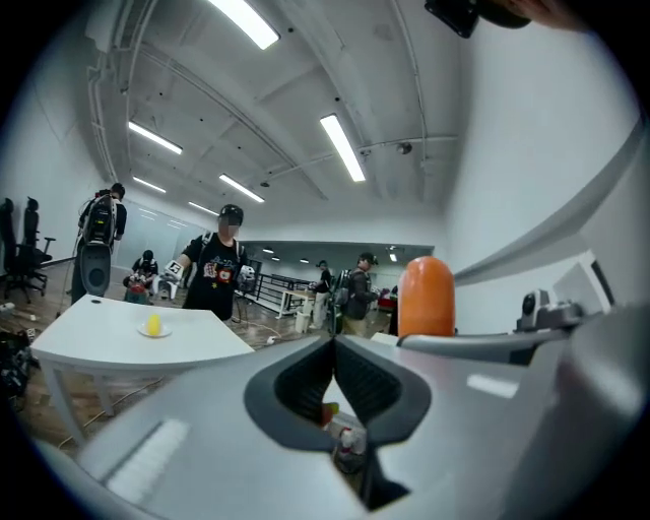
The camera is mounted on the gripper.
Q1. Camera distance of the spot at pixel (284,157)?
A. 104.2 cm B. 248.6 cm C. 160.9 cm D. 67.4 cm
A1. B

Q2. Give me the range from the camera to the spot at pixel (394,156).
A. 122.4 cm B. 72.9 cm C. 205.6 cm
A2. C

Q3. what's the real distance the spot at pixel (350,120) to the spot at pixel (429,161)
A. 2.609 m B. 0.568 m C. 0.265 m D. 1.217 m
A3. D

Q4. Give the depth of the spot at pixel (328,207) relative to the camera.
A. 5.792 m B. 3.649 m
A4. B

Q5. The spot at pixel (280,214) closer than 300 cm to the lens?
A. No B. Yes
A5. A

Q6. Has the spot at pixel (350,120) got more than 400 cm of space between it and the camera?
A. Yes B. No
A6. B

